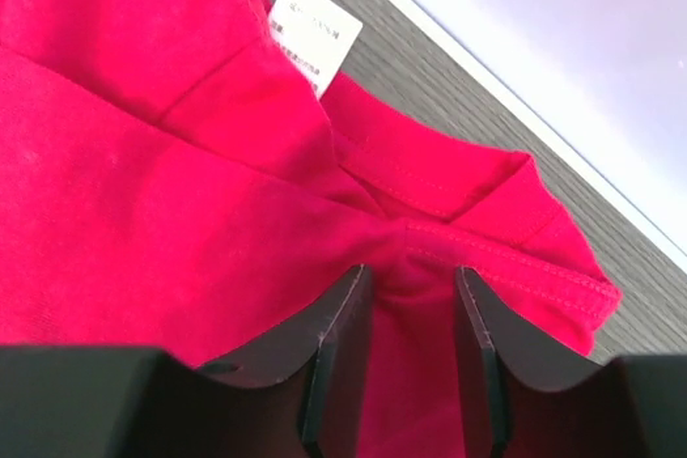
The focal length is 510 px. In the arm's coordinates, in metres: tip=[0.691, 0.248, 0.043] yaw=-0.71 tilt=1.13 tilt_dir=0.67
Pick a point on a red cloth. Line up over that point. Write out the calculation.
Red cloth: at (185, 199)
Going straight down, the gripper lands at: (403, 282)
Error right in the image ≈ -0.062 m
Error up in the image ≈ 0.021 m
Image right, in the arm's axes = (cos(yaw), sin(yaw)) = (cos(-0.71), sin(-0.71)) = (0.758, -0.652)
Image up, in the arm's axes = (-sin(yaw), cos(yaw)) = (0.652, 0.758)
Move = error right · image right + error up · image up = -0.062 · (0.758, -0.652) + 0.021 · (0.652, 0.758) = (-0.033, 0.056) m
New position = tip + move = (0.691, 0.248) + (-0.033, 0.056) = (0.658, 0.304) m
Length of the move = √((-0.033)² + 0.056²) = 0.065 m
Already lined up (within 0.02 m)? 0.065 ≥ 0.02, so no
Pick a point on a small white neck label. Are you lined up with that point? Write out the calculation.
Small white neck label: at (316, 33)
Going straight down, the gripper lands at: (403, 282)
Error right in the image ≈ -0.030 m
Error up in the image ≈ 0.077 m
Image right, in the arm's axes = (cos(yaw), sin(yaw)) = (cos(-0.71), sin(-0.71)) = (0.758, -0.652)
Image up, in the arm's axes = (-sin(yaw), cos(yaw)) = (0.652, 0.758)
Move = error right · image right + error up · image up = -0.030 · (0.758, -0.652) + 0.077 · (0.652, 0.758) = (0.027, 0.078) m
New position = tip + move = (0.691, 0.248) + (0.027, 0.078) = (0.718, 0.326) m
Length of the move = √(0.027² + 0.078²) = 0.083 m
Lined up (within 0.02 m)? 0.083 ≥ 0.02, so no
